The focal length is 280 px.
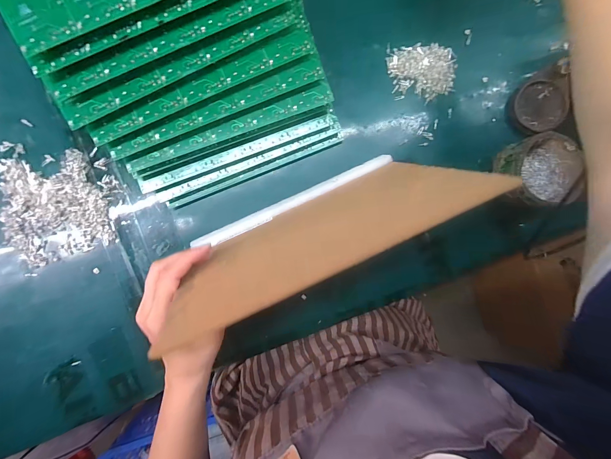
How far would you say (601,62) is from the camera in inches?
9.35

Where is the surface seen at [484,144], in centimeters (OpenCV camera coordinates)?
(23.8, -11.3, 37.7)

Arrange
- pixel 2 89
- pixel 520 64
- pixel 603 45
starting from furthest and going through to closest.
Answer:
pixel 520 64 > pixel 2 89 > pixel 603 45

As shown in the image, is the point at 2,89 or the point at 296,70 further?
the point at 2,89

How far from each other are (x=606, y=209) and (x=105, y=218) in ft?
1.617

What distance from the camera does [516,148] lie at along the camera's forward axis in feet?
1.160

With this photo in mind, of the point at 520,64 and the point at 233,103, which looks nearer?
the point at 233,103

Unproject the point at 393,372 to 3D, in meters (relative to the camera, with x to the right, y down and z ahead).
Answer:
(0.075, 0.122, 0.242)

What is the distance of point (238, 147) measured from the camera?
0.318m

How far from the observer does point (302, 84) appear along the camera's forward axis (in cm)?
29.5

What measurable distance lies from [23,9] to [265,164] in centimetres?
22.8

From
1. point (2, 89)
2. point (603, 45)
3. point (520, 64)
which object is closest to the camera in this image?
point (603, 45)

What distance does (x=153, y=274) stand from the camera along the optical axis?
25.1cm

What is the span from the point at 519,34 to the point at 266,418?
1.819 feet

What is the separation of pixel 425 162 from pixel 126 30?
342mm

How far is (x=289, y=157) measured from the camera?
0.346 meters

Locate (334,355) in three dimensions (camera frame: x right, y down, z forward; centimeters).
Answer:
(4.0, 17.1, 38.4)

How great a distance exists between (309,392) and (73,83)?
1.181 ft

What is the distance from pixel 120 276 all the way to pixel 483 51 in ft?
1.775

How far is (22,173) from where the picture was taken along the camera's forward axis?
0.324 meters

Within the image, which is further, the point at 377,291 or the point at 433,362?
the point at 377,291

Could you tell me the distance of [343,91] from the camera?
0.355 meters

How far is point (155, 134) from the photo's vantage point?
0.281 meters
